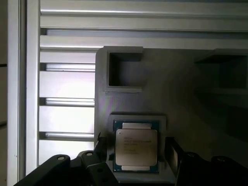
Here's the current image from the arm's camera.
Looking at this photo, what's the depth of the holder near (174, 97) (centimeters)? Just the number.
16.5
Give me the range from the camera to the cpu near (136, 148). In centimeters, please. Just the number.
15.3
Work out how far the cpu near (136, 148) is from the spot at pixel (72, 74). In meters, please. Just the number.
0.106
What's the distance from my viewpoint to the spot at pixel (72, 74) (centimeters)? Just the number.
17.2
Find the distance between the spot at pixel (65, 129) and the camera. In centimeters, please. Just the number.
17.5
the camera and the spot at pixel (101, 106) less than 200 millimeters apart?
Yes.
